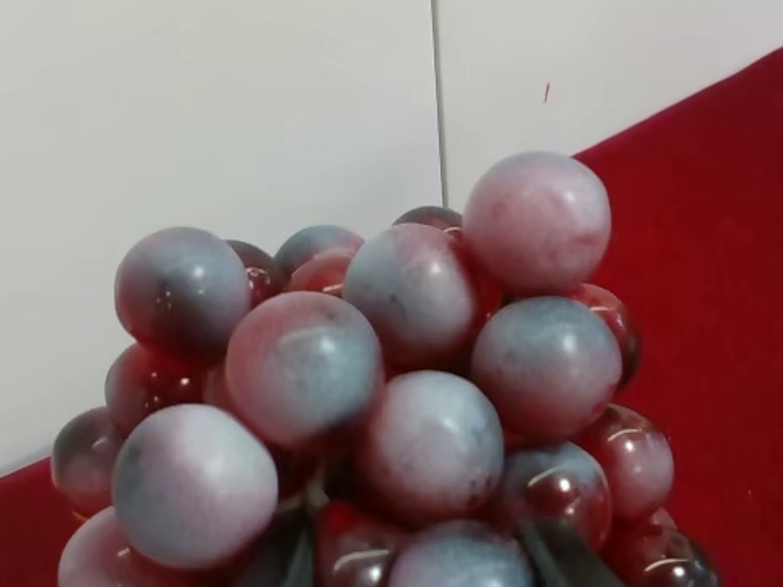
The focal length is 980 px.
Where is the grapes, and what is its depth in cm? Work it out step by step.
Pixel: (402, 412)
Endpoints: (400, 517), (467, 383)
Size in pixels = sqrt((467 - 400)^2 + (517 - 383)^2) = 150 px
True size ≈ 1.7 cm
Depth = focal length * true size / size in pixels = 980 * 1.7 / 150 = 11.1 cm
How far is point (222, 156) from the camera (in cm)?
47.5
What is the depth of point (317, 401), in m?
0.106
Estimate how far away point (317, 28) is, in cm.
46.5
